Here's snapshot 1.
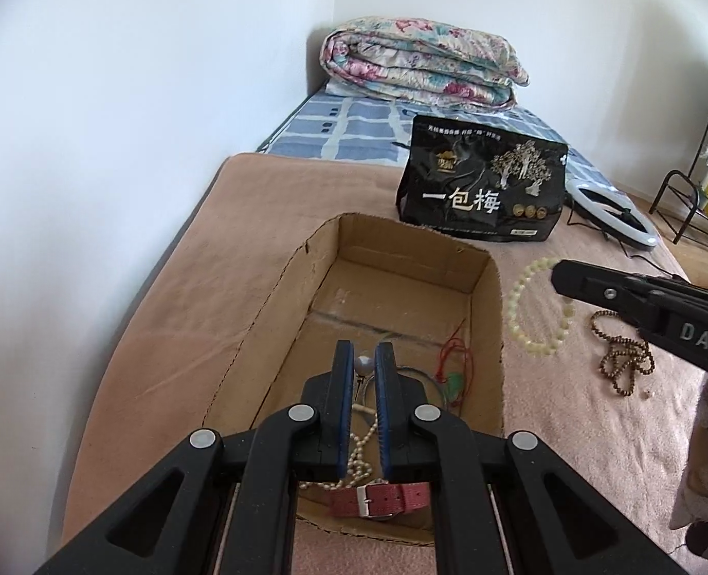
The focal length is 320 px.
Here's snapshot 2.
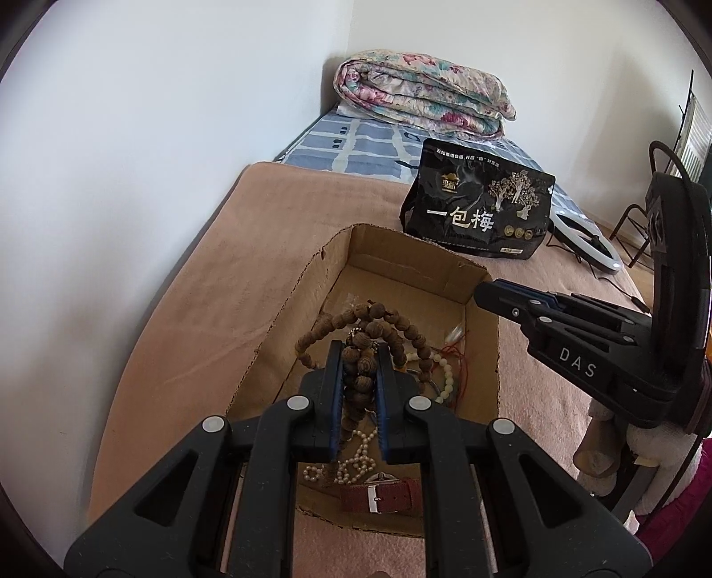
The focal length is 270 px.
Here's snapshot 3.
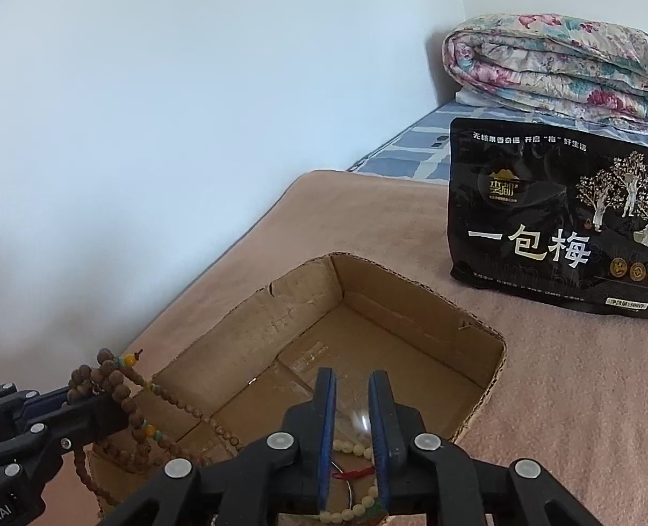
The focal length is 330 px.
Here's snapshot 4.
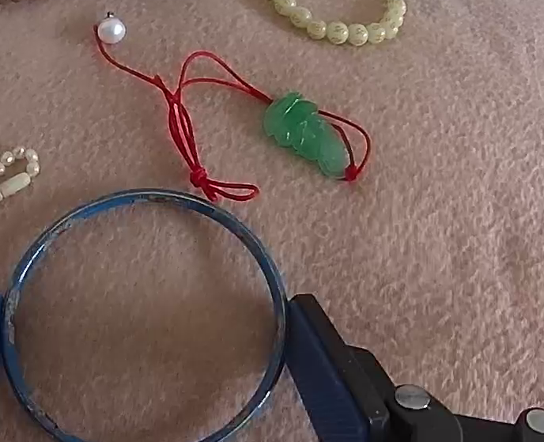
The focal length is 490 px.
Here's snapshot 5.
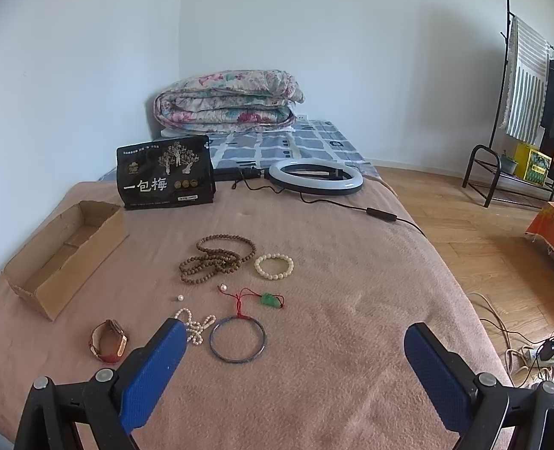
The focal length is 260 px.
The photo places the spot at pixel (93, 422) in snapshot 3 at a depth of 10.1 centimetres.
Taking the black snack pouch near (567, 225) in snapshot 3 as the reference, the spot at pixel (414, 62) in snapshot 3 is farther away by 54.1 centimetres.
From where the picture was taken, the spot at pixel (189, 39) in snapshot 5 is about 135.0 centimetres away.
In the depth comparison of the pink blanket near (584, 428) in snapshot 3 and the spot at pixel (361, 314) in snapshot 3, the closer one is the pink blanket near (584, 428) in snapshot 3.
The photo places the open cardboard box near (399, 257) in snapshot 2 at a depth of 30.6 centimetres.
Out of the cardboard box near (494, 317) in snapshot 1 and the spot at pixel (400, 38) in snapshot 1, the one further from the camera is the spot at pixel (400, 38) in snapshot 1.
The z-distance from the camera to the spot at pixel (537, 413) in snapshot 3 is 17.7 centimetres.
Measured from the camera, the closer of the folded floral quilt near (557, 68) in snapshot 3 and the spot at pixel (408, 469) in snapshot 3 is the spot at pixel (408, 469) in snapshot 3.
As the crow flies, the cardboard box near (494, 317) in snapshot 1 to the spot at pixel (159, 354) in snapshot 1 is 30.1 centimetres.
